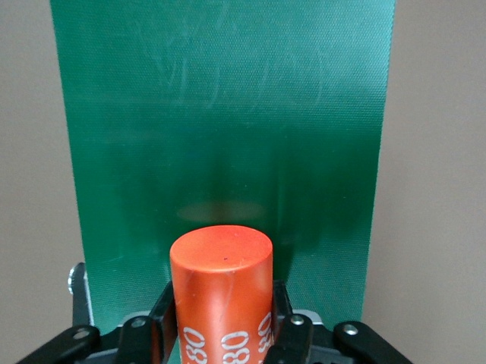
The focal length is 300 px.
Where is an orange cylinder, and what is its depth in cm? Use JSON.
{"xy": [222, 262], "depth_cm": 11.3}
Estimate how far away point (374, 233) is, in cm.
23.5
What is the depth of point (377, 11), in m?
0.128
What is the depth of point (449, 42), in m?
0.206
